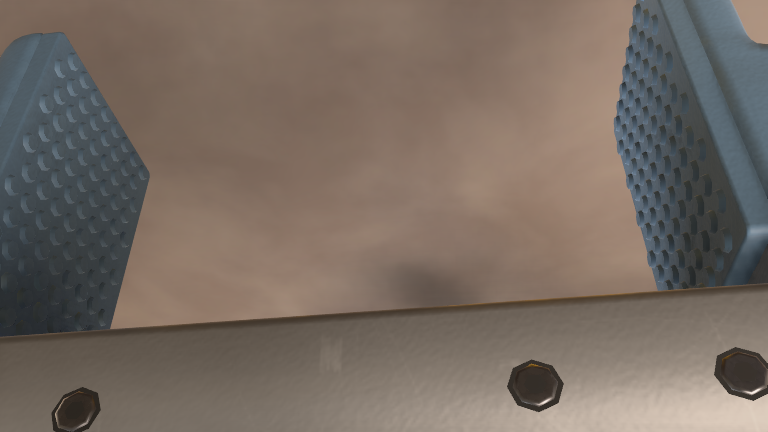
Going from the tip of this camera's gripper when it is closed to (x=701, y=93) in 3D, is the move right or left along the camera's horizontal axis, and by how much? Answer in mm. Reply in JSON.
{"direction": "right", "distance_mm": 45}

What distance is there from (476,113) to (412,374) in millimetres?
130

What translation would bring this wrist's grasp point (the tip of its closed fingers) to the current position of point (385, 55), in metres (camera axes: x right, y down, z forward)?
(0.005, -0.015, 0.042)

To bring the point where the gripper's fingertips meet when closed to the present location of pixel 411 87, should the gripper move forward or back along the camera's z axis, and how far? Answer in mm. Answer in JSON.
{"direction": "forward", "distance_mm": 50}

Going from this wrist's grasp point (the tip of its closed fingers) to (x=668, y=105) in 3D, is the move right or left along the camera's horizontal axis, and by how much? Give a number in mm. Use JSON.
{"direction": "right", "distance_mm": 46}

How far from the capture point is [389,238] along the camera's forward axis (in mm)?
230

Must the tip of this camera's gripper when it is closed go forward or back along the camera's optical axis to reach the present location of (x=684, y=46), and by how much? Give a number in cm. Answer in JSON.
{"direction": "back", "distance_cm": 3.3}

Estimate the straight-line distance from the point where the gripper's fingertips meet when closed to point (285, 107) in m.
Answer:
0.059

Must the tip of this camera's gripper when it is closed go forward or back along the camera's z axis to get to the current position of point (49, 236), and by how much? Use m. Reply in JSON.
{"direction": "back", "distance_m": 0.019}

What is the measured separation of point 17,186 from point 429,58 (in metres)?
0.100

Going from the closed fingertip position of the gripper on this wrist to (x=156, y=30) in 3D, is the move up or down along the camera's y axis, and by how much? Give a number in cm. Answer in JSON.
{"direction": "up", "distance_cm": 1.9}

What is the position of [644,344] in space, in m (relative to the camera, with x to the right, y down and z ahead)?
(0.023, 0.012, 0.064)

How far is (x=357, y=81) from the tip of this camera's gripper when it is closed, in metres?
0.049

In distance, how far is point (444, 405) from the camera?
0.063 metres

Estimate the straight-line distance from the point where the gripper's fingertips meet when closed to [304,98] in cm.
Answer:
5.5

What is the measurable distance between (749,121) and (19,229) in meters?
0.100

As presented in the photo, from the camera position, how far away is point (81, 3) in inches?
6.25

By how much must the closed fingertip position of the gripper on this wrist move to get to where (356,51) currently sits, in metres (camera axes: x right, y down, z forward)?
(-0.002, -0.015, 0.041)

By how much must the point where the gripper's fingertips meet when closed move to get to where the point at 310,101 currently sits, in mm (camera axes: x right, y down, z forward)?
(-14, -5, 53)

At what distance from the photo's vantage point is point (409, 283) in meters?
0.252
